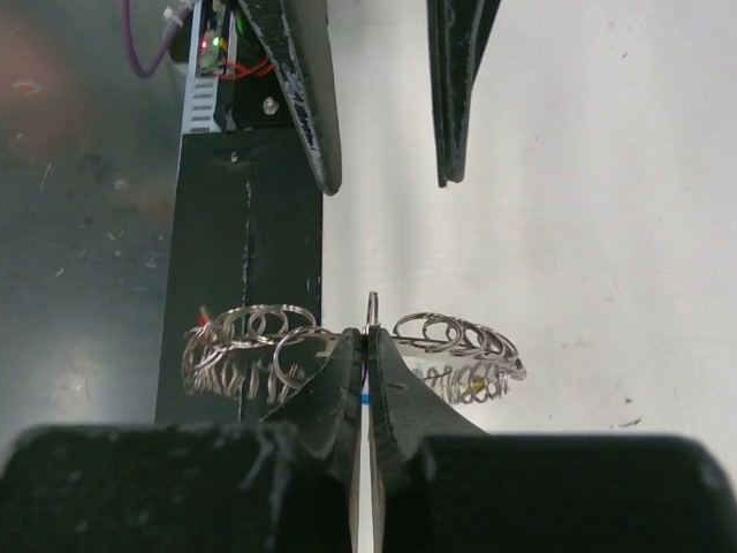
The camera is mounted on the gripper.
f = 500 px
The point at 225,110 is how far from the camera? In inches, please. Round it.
It's roughly 18 inches from the lens.

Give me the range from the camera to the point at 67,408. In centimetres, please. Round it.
It's 39 centimetres away.

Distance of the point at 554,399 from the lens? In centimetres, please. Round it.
That's 38 centimetres.

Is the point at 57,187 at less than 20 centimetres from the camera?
No.

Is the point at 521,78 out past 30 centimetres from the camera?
Yes.

